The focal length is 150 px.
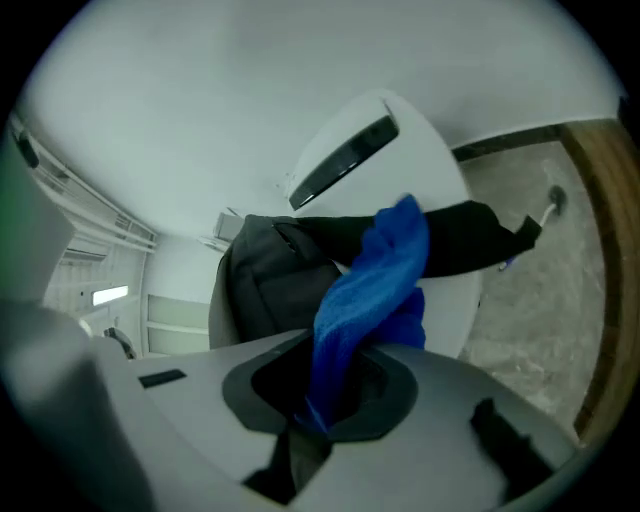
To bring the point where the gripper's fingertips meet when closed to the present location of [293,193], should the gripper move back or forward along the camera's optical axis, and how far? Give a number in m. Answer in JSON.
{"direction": "forward", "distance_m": 0.255}

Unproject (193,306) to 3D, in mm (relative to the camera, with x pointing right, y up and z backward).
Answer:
(-3269, -1254, -2991)

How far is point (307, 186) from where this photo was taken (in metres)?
0.326

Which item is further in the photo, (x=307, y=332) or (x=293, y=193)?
(x=293, y=193)

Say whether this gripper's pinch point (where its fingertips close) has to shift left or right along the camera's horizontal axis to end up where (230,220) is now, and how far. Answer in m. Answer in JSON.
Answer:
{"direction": "left", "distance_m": 0.435}

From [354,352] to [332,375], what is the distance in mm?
23

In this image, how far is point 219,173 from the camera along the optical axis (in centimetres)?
74.7

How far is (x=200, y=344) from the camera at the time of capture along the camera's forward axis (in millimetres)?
2977

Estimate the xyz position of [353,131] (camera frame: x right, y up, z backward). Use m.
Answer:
(0.051, 0.217, -0.215)

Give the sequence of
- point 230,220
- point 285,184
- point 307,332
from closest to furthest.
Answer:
1. point 307,332
2. point 230,220
3. point 285,184

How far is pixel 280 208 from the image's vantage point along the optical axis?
119.3cm

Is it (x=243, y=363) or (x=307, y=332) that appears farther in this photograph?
(x=307, y=332)

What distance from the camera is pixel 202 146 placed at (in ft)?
1.725

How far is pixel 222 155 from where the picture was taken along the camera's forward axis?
0.605m

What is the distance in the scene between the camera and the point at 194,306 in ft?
9.866

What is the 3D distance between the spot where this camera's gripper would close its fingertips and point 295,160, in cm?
76.8

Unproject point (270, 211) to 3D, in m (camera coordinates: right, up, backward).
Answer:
(-0.470, 0.398, -1.260)

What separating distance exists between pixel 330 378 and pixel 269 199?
3.846 ft

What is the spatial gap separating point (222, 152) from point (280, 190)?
0.420 m

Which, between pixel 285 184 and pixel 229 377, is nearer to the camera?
pixel 229 377

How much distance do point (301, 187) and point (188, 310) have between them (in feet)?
14.684

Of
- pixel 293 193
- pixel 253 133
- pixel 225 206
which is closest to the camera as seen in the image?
pixel 293 193

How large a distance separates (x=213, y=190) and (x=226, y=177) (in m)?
0.254

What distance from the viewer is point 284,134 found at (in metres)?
0.503

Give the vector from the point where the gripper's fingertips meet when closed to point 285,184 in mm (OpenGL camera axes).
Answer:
(-227, 495, -751)

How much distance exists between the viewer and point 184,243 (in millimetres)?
2828

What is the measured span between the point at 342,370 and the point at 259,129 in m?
0.756
